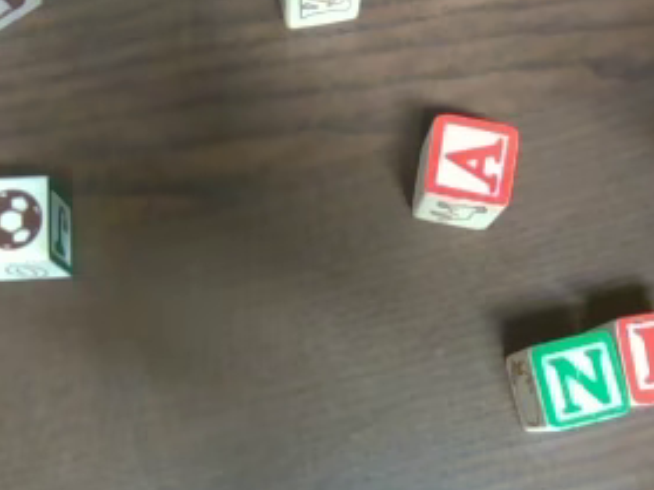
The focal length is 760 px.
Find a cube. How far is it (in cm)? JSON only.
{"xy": [467, 167], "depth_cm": 26.3}
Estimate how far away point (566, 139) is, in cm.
29.7
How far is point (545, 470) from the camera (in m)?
0.281
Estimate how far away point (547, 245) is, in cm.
29.1
